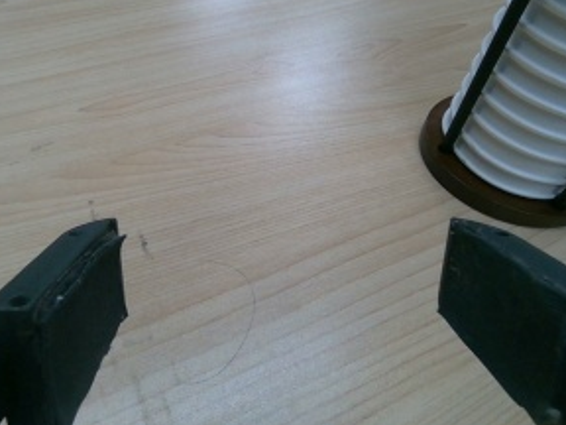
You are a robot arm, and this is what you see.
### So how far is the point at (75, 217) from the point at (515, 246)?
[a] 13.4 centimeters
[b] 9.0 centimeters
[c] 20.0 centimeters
[c]

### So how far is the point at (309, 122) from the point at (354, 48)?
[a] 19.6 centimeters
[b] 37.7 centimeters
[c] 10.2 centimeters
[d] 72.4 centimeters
[c]

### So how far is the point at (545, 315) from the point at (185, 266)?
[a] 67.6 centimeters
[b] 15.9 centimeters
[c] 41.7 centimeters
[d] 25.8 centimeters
[b]

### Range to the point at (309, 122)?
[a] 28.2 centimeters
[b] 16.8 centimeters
[a]

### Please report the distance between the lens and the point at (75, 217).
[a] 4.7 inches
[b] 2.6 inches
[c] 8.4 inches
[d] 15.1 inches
[c]

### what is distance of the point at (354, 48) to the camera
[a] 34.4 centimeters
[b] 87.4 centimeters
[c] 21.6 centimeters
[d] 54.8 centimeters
[a]

